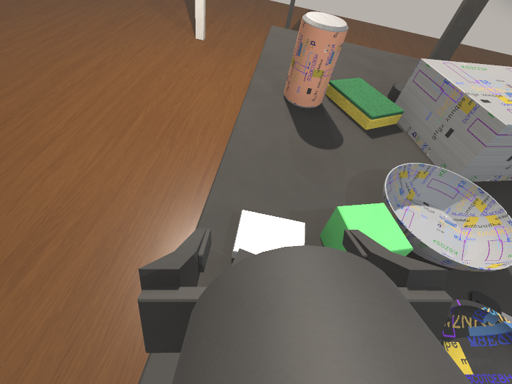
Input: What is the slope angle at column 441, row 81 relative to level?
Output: 90°
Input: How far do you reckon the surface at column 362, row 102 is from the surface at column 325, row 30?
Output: 5.1 in
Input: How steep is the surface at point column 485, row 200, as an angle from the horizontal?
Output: 72°
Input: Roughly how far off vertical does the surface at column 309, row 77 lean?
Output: 0°
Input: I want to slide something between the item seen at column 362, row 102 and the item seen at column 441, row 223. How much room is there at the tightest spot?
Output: 4.8 in
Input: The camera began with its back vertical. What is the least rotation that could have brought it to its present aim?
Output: 47°
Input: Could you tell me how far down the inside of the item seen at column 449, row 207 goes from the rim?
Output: 1.5 in
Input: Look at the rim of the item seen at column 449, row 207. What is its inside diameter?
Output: 5.2 in
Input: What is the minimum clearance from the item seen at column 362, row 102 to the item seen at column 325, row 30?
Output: 0.8 in
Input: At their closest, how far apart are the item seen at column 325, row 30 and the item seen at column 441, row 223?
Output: 7.1 in
